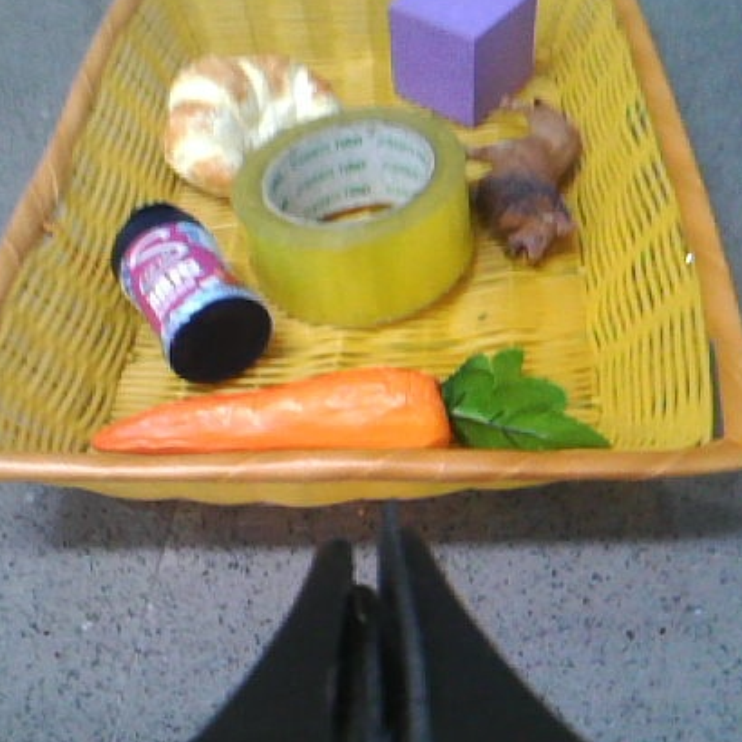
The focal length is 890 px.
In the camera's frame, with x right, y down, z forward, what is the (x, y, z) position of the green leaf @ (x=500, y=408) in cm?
(5.4, 1.8, 33.1)
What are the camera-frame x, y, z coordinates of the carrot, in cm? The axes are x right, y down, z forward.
(0.4, 1.8, 33.3)
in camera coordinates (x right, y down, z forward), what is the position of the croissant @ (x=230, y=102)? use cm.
(-6.6, -13.6, 47.1)
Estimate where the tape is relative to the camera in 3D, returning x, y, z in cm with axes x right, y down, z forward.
(-0.2, -8.2, 47.1)
